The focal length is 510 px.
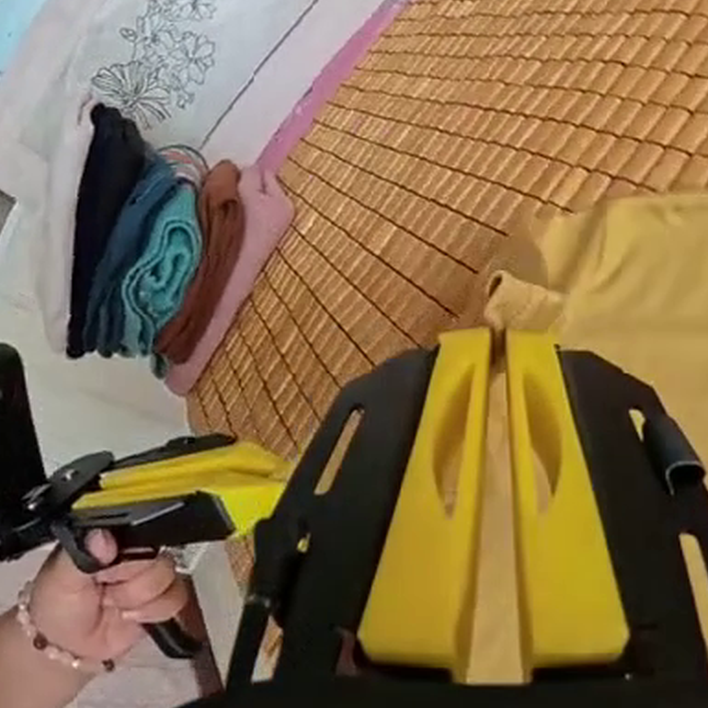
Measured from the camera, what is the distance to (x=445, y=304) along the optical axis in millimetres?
406

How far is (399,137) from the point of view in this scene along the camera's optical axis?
58.2 centimetres

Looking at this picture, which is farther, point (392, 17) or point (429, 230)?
point (392, 17)

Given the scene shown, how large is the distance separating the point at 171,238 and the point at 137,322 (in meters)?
0.126

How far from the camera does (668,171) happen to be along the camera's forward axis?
28.4 centimetres

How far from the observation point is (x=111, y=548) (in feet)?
0.771

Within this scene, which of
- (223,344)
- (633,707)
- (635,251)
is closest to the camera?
(633,707)

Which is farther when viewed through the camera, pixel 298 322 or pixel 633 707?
pixel 298 322

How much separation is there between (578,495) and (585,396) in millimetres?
24

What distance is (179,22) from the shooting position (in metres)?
0.833

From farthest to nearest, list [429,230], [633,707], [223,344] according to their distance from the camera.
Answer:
[223,344] → [429,230] → [633,707]

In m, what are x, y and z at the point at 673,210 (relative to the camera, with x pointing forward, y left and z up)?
(0.264, -0.192, 0.089)

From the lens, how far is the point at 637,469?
7.3 centimetres

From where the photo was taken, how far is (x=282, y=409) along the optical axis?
1.770 ft

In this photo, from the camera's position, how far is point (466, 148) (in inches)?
18.44

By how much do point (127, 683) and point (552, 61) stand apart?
66.95 inches

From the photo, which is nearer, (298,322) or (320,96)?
(298,322)

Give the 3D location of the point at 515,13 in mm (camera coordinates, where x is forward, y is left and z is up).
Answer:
(515, -173, 411)

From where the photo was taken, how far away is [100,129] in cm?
59.1

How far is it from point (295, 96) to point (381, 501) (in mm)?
1002

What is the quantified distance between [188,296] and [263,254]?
0.389 feet

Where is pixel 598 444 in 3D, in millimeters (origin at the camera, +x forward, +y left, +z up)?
(79, -40, -16)

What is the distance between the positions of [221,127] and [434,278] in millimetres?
699
